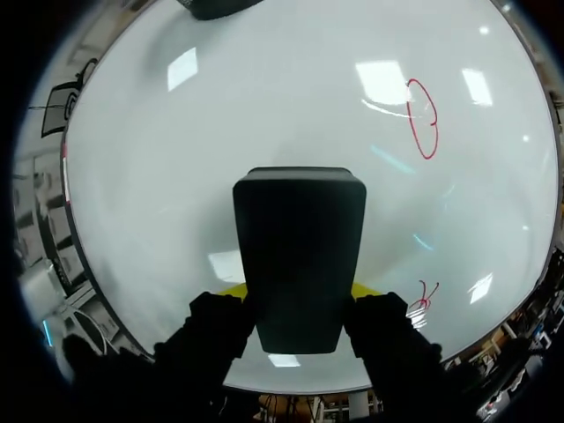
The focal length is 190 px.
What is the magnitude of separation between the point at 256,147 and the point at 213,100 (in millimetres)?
43

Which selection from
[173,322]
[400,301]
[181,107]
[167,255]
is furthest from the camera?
[173,322]

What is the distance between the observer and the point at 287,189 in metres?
0.064

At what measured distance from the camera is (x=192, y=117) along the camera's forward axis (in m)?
0.093

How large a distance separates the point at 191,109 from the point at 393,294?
0.158 m

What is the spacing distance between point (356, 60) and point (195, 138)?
0.350ft

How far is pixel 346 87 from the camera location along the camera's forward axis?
0.263 ft

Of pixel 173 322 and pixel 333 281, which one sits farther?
pixel 173 322

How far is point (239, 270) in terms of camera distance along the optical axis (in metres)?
0.117

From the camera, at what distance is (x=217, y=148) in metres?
0.097

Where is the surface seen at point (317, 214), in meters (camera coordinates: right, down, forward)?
(0.008, 0.001, 0.067)

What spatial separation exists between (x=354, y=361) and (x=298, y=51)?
25.9cm

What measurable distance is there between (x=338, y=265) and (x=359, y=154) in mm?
57

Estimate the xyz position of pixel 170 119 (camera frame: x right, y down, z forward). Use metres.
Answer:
(-0.086, -0.063, 0.095)

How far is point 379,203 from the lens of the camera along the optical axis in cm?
9.5

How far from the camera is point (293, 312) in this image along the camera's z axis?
84 millimetres

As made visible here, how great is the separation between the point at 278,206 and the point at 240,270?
0.073m

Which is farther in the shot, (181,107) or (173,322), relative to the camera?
(173,322)

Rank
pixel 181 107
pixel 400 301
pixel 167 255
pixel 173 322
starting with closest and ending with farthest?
pixel 400 301 < pixel 181 107 < pixel 167 255 < pixel 173 322

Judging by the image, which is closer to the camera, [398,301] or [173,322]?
[398,301]

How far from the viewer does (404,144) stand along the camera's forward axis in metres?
0.084

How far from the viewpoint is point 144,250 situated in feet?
0.422

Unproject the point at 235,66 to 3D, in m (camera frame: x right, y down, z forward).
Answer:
(-0.036, -0.087, 0.082)
